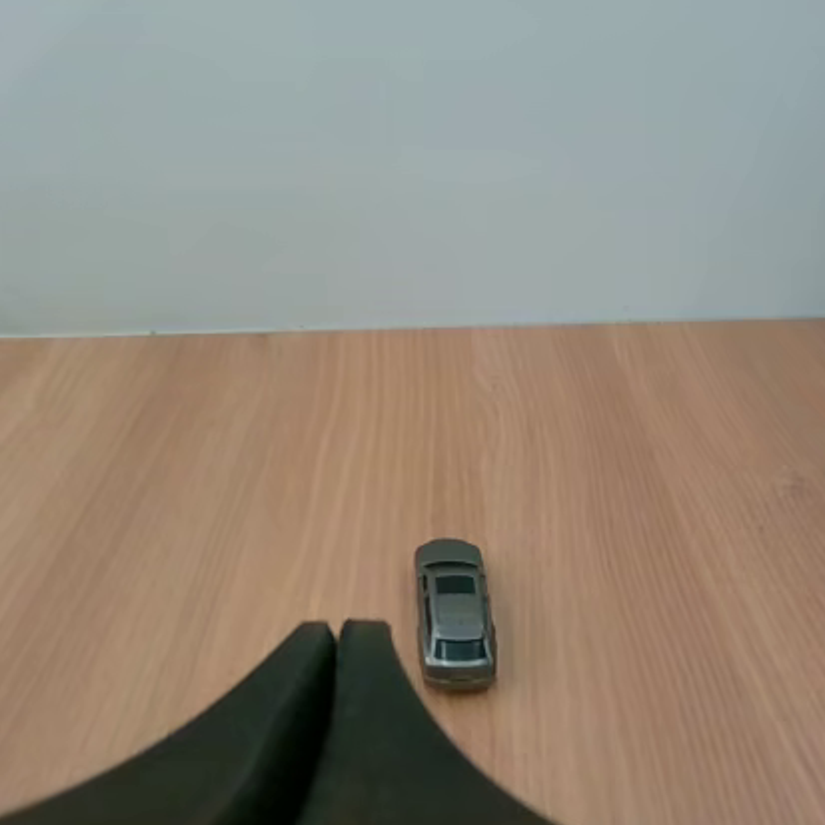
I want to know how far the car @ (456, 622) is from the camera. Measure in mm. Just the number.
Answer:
263
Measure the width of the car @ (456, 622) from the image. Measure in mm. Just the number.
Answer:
24
